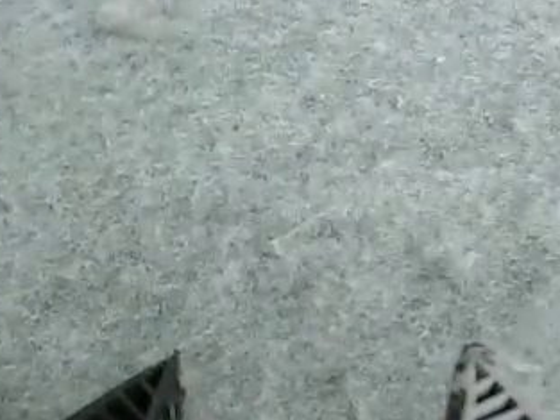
So how far away from us is the point at (144, 345) in this picture? In centimetres, please.
around 21.3 cm

So how far away from us is the point at (169, 349) in this picture? In centimetres, please.
around 21.3 cm

So how far away from us is the point at (240, 177) in this picture? In centimetres, please.
around 25.2 cm

So how far away from us is the point at (396, 324) in this picture? In centimetres, please.
around 22.0 cm

So how far away from us is the point at (381, 24) in this picture? In centimetres, please.
around 30.2 cm

So how far away from us is the point at (0, 86) in this picture? In centimetres, please.
around 27.5 cm

Need depth of the point at (194, 286) from the camera. In centimetres, please.
around 22.6 cm

